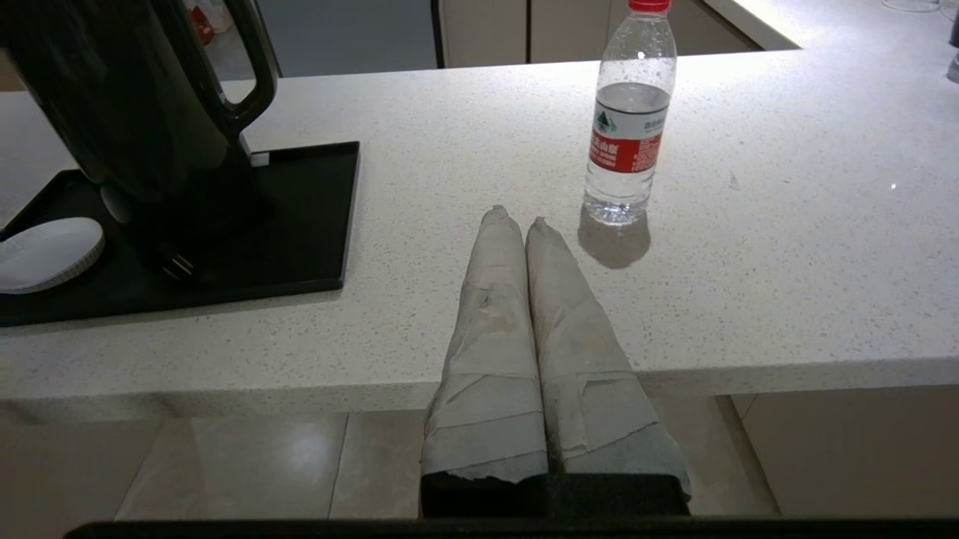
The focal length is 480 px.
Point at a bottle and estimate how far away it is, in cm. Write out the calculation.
Position in the image: (628, 127)
Edges: (593, 113), (664, 122)
Apparent size = √((664 - 593)² + (122 - 113)²) = 72 px
Actual size ≈ 5.8 cm
Depth = focal length × actual size / apparent size = 480 × 5.8 / 72 = 38.7 cm
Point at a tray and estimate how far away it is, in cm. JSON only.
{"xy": [315, 218], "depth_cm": 49.2}
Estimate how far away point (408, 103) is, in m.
0.673
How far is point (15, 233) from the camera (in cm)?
49.1
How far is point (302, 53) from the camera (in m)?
1.718
